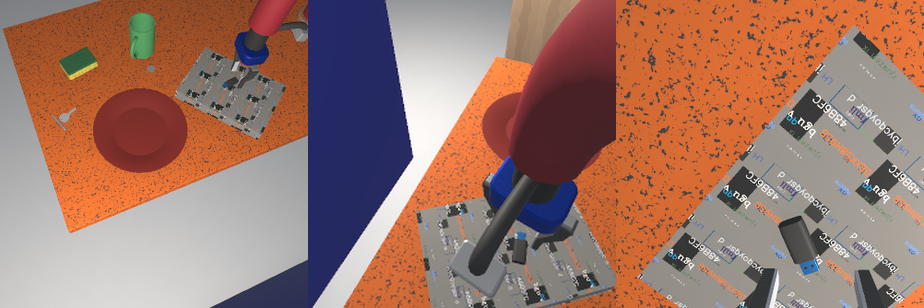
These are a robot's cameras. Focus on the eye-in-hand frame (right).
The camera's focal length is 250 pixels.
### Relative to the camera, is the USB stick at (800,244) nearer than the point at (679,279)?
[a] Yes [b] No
a

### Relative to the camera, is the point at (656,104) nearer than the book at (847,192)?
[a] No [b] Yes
a

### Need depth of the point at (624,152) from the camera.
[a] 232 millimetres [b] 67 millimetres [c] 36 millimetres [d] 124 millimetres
a

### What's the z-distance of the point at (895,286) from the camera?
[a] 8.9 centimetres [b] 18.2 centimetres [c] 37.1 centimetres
b

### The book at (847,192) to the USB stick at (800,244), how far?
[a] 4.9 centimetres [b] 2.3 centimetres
a

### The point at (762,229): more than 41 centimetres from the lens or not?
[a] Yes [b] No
b

